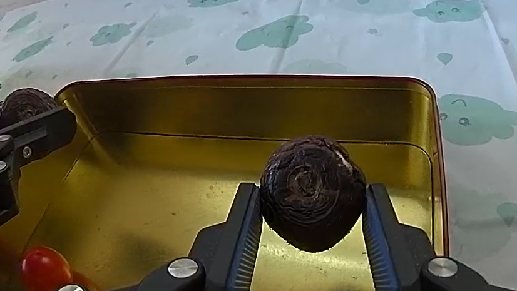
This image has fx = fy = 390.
If the cherry tomato @ x=47, y=272 were slid straight up to the top edge of the photo, would it still be in the left half?
yes
If y grows downward from the top of the photo, does the cherry tomato @ x=47, y=272 have a bigger y than the dark wrinkled fruit @ x=312, y=184?
yes
If the photo were cut vertically halfway between the dark wrinkled fruit @ x=312, y=184 and the cherry tomato @ x=47, y=272, would the dark wrinkled fruit @ x=312, y=184 be on the right or left piece?
right
